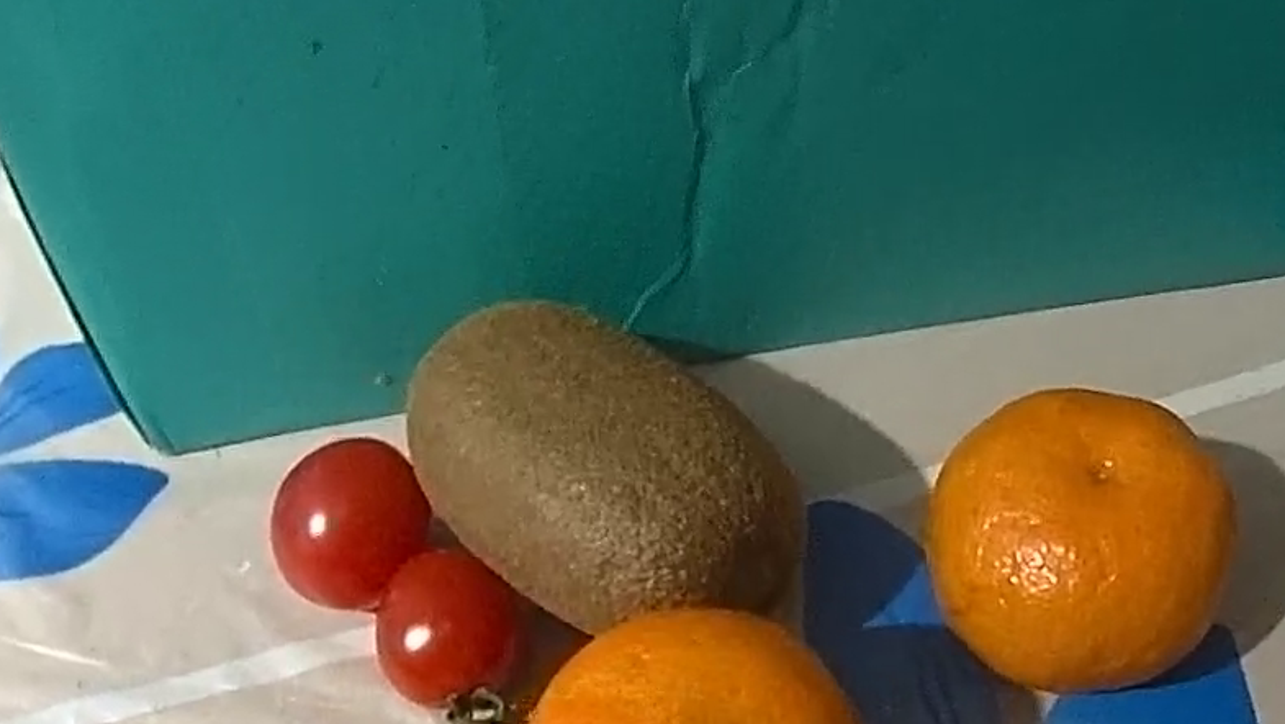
<question>If this photo were mirrored by mistake, on which side of the small glossy cherry tomato at x=347, y=518 would the fuzzy brownish-green kiwi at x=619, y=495 appear, left or right?</question>
<answer>Left.</answer>
<question>A guess about which side of the small glossy cherry tomato at x=347, y=518 the fuzzy brownish-green kiwi is on turned out correct. Which side was guessed, right or left?</question>
<answer>Right.</answer>
